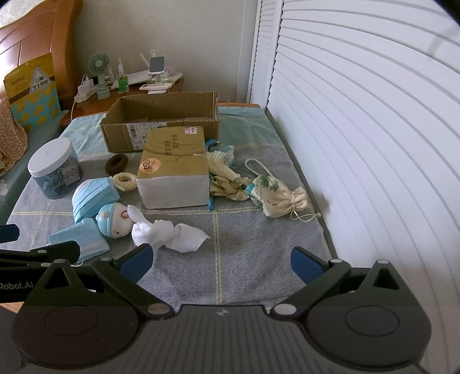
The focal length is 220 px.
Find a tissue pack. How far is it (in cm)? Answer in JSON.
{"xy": [173, 174], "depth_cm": 26.3}
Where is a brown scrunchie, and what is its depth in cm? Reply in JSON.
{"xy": [117, 162], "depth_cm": 35.9}
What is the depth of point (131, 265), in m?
0.099
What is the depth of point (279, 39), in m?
0.428
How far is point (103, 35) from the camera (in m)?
0.697
